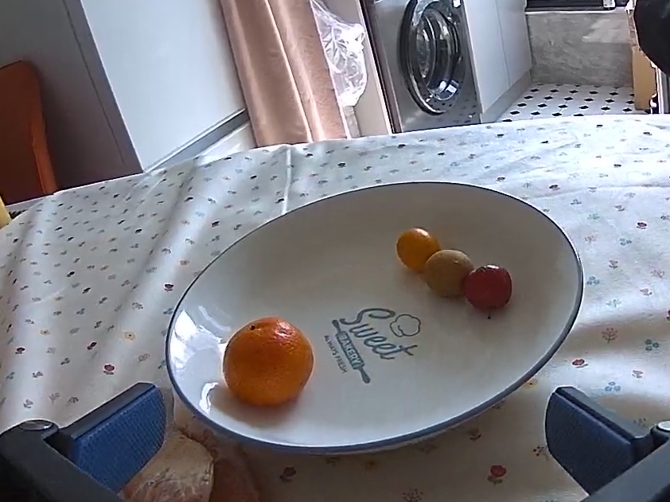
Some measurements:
Q: In actual dimensions, is the white plate seen at (408, 362) or the orange seen at (266, 362) shorter in length?
A: orange
Q: Which way must the orange seen at (266, 362) move to reach the small red fruit seen at (488, 286), left or right?
A: right
Q: Versus the orange seen at (266, 362), is the rough tan round fruit seen at (448, 269) further right or further left in the image?
A: right
Q: In the wrist camera image, does the white plate seen at (408, 362) need to be moved right or left to be at the orange seen at (266, 362)?
A: left
